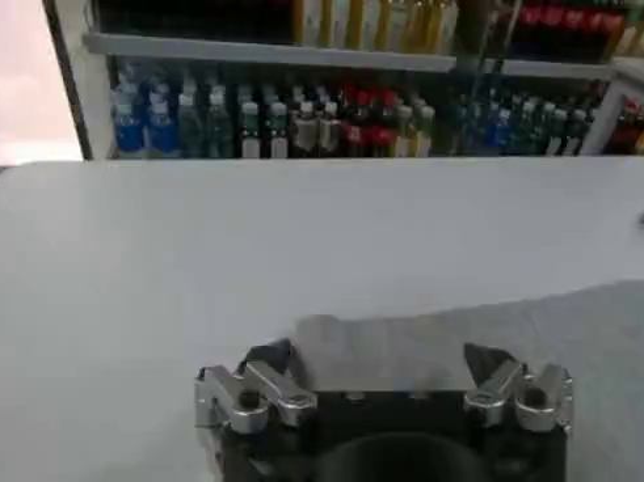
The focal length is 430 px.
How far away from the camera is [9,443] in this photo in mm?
181

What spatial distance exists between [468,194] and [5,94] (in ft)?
5.694

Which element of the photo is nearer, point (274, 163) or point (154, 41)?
point (274, 163)

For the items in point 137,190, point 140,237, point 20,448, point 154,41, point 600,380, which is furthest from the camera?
point 154,41

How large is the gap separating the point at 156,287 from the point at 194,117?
93.7 cm

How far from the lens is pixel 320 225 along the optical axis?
325 millimetres

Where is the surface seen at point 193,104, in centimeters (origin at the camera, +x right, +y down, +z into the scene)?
(-31.4, -33.7, 109.1)

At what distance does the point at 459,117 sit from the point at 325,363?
3.664ft

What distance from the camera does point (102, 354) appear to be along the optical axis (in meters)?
0.219

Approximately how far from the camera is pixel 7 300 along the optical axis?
242 mm

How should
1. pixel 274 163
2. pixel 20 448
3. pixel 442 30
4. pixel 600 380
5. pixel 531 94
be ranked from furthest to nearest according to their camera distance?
1. pixel 531 94
2. pixel 442 30
3. pixel 274 163
4. pixel 600 380
5. pixel 20 448

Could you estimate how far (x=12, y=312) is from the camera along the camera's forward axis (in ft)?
0.773

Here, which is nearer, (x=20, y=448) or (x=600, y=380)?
(x=20, y=448)

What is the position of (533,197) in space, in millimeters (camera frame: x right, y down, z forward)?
(200, -42, 396)

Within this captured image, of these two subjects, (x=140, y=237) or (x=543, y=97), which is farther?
(x=543, y=97)

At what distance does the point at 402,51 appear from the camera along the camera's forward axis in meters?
1.122

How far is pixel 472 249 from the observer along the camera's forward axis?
0.318m

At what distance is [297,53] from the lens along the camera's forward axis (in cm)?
104.1

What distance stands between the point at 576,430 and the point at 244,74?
4.062 feet

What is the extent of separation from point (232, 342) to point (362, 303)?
0.261 ft

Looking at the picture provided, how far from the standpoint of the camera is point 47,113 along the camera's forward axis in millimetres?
1608

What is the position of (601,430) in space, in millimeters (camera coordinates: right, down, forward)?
(137, 93, 200)

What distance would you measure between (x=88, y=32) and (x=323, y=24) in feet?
1.690
